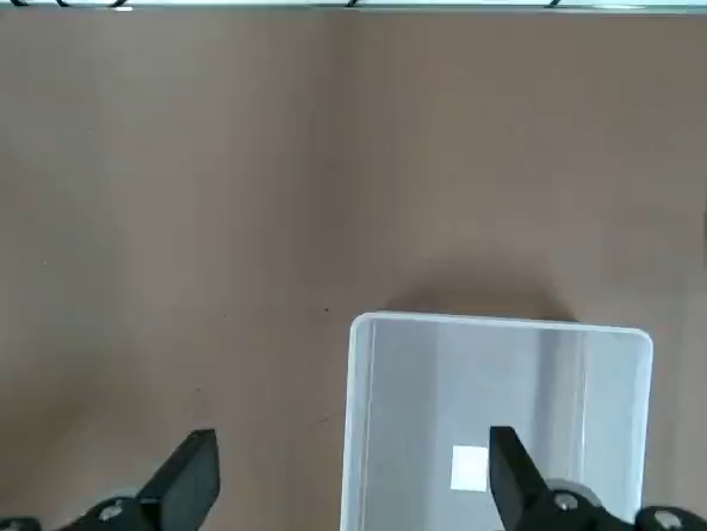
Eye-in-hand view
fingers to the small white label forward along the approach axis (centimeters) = 28.9
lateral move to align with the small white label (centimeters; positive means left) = -9.5
